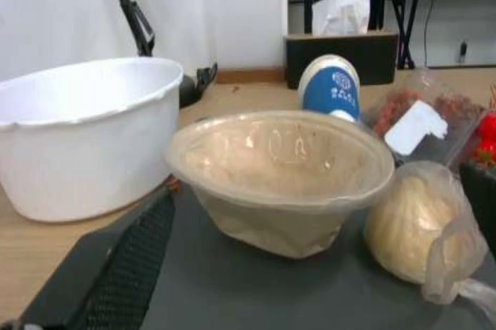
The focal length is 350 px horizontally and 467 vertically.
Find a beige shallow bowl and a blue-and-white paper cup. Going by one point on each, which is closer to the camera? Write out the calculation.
Beige shallow bowl: at (280, 176), depth ≈ 34.8 cm
Blue-and-white paper cup: at (329, 83), depth ≈ 43.1 cm
Depths: 34.8 < 43.1
Closer to the camera: beige shallow bowl
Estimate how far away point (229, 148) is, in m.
0.357
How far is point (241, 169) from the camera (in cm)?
35.4
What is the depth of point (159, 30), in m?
0.778
